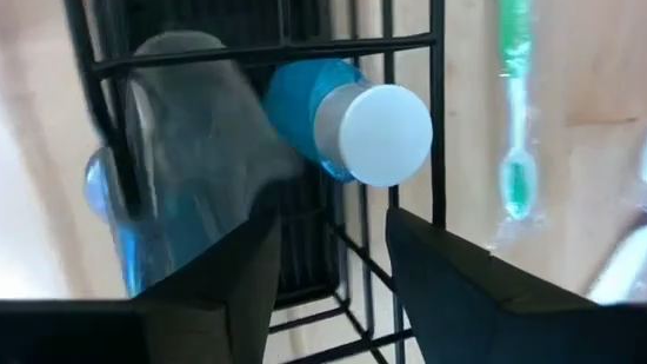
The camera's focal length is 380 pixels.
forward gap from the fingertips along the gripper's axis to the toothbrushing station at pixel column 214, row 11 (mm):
103
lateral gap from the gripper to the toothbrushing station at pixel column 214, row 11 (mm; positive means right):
-52
